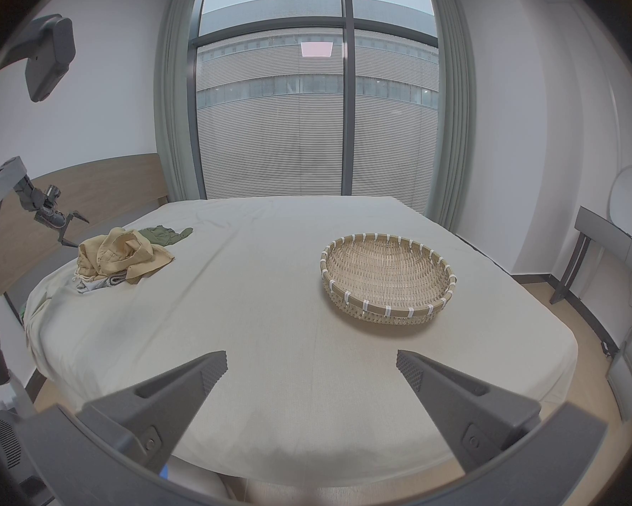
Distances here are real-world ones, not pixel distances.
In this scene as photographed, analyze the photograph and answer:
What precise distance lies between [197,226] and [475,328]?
1.05m

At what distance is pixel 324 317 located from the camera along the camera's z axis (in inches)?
12.78

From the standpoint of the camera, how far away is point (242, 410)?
0.18 m

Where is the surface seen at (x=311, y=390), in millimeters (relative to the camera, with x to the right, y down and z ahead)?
(-5, 180, 207)

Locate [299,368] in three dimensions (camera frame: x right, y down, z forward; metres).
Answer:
(-0.023, 0.165, 0.235)

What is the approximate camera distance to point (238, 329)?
29.6 cm

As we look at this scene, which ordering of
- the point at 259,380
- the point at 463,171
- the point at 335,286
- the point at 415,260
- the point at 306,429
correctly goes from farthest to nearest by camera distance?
the point at 463,171
the point at 415,260
the point at 335,286
the point at 259,380
the point at 306,429

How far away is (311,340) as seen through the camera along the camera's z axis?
280mm

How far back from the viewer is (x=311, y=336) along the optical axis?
28.8 centimetres

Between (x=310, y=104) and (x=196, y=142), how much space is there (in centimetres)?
111.5

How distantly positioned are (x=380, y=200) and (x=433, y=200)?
0.66 metres

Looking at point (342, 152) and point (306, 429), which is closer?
point (306, 429)

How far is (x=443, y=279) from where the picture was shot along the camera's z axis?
334 mm

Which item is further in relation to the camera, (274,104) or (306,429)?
(274,104)

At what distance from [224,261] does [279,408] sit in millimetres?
425

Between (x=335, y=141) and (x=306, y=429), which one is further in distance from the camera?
(x=335, y=141)

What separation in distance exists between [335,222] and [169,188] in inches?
62.02

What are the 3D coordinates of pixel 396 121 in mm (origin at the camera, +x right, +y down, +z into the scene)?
(708, -1144, 1346)

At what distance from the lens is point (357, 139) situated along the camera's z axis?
56.28 inches

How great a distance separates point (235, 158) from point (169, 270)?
146.2 centimetres

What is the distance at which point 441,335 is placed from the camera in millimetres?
273

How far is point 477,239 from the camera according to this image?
1.35 meters

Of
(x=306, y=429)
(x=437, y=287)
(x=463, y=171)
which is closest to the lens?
(x=306, y=429)
